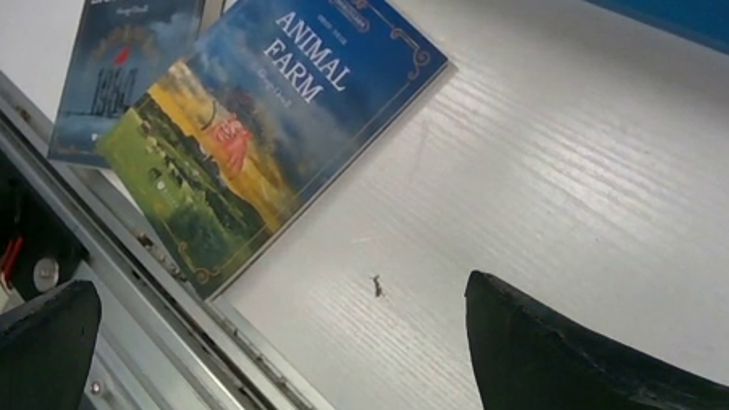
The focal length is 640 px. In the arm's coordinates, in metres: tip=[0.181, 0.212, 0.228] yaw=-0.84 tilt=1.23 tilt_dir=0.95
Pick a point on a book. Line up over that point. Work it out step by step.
Book: at (307, 65)
Going straight down, the gripper lands at: (517, 344)
Error right in the picture ~ -0.102 m
Error up in the picture ~ 0.173 m
Picture right, in the arm's axes = (cos(yaw), sin(yaw)) = (cos(-0.84), sin(-0.84)) = (0.667, -0.745)
Picture up, in the arm's axes = (-sin(yaw), cos(yaw)) = (0.745, 0.667)
Move = error right * picture right + error up * picture up = -0.102 * (0.667, -0.745) + 0.173 * (0.745, 0.667) = (0.061, 0.191) m
New position = tip + move = (0.181, 0.212) + (0.061, 0.191) = (0.242, 0.403) m
Distance to move = sqrt(0.061**2 + 0.191**2) = 0.201 m
Lined up already (within 0.02 m)? 0.201 >= 0.02, so no
